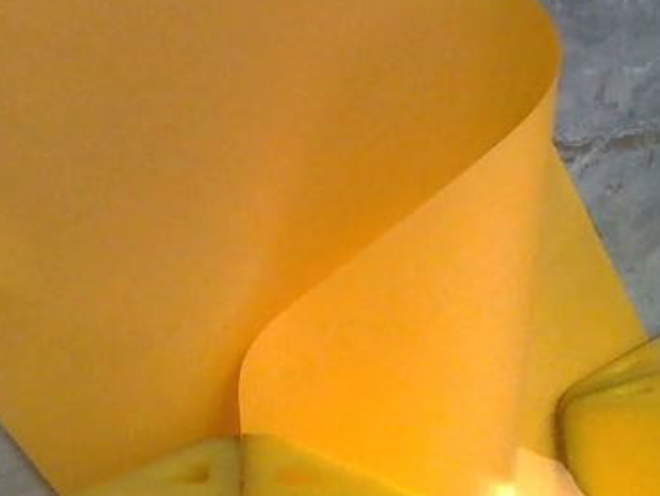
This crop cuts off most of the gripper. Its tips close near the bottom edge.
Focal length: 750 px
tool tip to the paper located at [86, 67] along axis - 1.9 cm
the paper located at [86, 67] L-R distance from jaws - left: 1.9 cm
